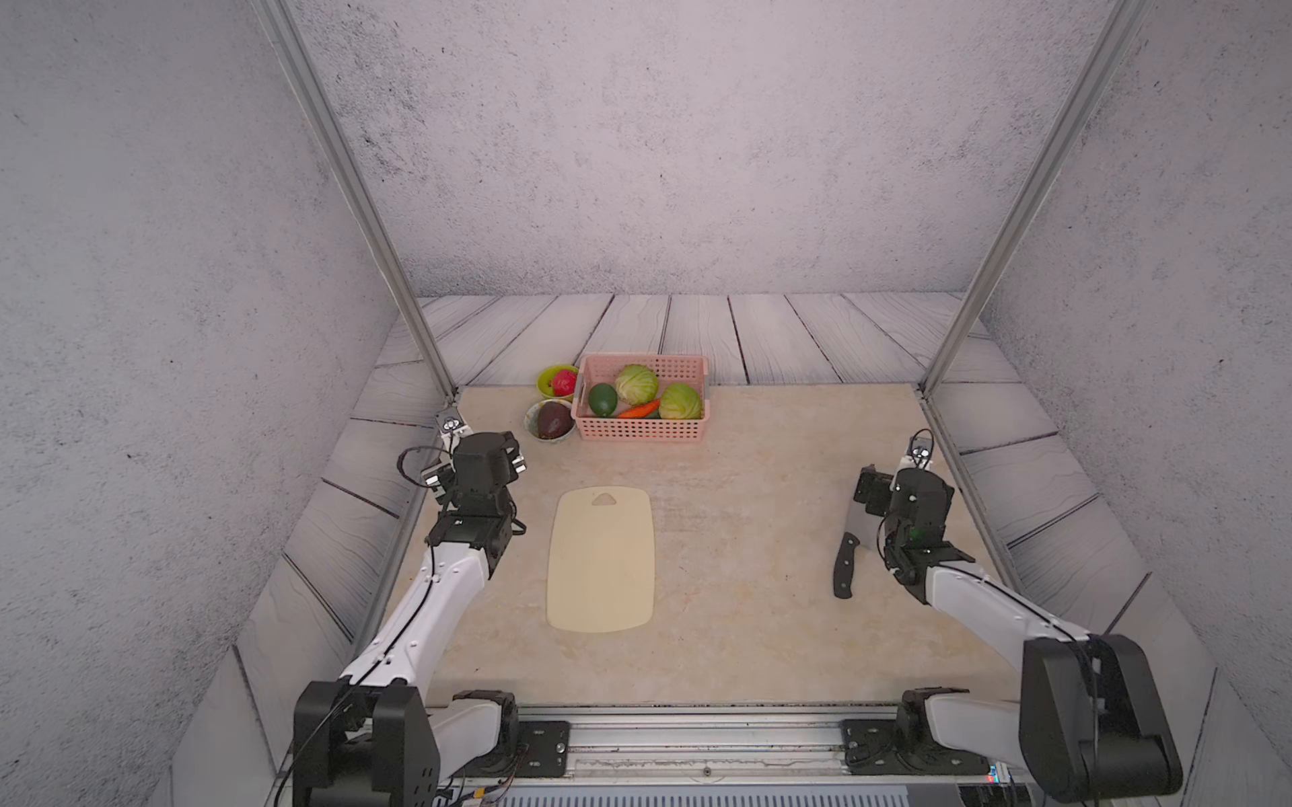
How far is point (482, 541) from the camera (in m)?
0.579
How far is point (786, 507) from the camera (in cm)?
101.8
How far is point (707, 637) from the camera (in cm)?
85.5
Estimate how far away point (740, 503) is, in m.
1.032
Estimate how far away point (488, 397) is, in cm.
124.7
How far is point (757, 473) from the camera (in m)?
1.074
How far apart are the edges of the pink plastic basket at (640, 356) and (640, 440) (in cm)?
22.6
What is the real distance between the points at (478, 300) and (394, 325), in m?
0.175
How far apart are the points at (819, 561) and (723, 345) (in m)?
0.522
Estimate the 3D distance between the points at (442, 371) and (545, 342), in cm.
26.4
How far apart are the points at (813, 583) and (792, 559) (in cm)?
5.4
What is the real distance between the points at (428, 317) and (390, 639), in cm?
82.8
